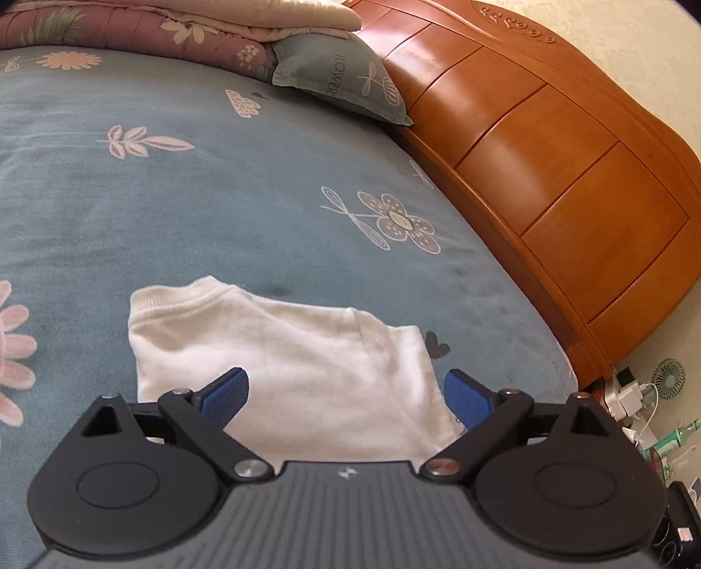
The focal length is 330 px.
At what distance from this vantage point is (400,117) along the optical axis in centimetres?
86.3

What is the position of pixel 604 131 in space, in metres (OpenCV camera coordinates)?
(0.646, -0.412, 0.547)

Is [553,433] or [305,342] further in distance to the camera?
[305,342]

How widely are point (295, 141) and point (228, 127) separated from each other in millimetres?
127

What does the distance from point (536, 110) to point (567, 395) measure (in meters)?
0.70

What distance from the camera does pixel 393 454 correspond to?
19.5cm

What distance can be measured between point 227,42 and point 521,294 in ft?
3.01

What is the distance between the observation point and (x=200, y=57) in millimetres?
569

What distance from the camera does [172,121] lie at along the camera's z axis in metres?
0.36

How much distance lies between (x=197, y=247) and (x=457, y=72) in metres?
0.95

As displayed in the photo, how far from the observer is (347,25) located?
698mm

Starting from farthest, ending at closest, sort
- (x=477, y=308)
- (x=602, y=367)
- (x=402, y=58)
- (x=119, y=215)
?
1. (x=402, y=58)
2. (x=602, y=367)
3. (x=477, y=308)
4. (x=119, y=215)

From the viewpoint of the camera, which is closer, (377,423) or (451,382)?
(451,382)

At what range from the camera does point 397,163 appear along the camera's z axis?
762 mm

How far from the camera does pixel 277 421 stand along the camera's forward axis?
17.2 centimetres

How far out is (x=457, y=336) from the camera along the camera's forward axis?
389 millimetres

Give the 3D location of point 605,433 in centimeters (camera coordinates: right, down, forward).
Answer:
(7.0, 3.8, 6.2)

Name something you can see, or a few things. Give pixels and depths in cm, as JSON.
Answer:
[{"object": "wooden headboard", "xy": [547, 153], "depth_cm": 63.4}]
